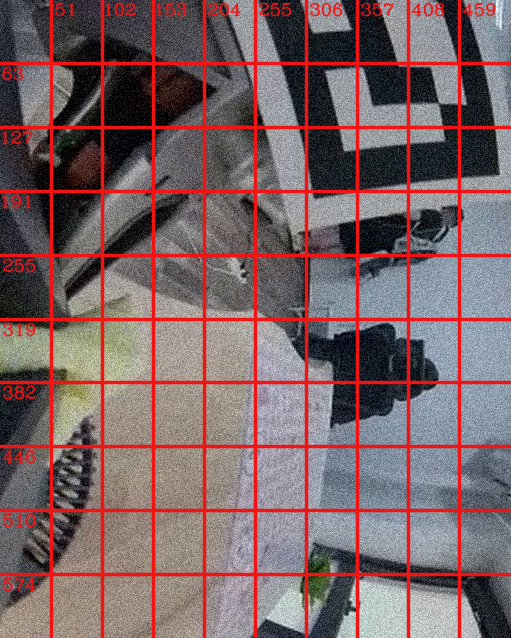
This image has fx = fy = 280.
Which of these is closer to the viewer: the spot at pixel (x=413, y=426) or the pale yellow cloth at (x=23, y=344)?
The pale yellow cloth at (x=23, y=344)
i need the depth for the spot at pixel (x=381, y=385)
1.52 m
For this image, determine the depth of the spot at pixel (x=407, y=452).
2.44 m
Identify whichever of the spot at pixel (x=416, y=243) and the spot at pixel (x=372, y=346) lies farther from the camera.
The spot at pixel (x=416, y=243)
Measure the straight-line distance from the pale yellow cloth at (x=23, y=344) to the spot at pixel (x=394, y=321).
3.27 m
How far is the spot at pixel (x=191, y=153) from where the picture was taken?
0.07 m
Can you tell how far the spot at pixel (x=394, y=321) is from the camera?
2.95 m
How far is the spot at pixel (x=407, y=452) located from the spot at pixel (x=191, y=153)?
3.08 m
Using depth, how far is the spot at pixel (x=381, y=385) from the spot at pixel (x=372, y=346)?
0.24 m
